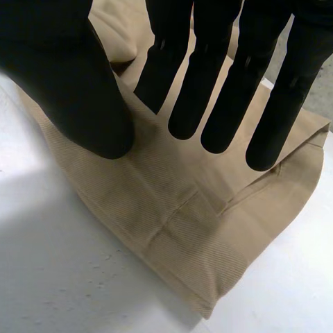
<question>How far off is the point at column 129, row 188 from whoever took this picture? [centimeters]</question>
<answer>Approx. 12.5 centimeters.</answer>
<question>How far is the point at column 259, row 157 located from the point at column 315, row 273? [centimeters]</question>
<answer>Approx. 11.9 centimeters.</answer>
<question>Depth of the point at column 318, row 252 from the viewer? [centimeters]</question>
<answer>Approx. 20.9 centimeters.</answer>
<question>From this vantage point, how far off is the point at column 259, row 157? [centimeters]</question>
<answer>Approx. 12.9 centimeters.</answer>
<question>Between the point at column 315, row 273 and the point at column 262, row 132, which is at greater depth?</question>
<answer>The point at column 315, row 273.</answer>
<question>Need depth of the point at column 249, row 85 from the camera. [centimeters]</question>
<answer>Approx. 13.1 centimeters.</answer>
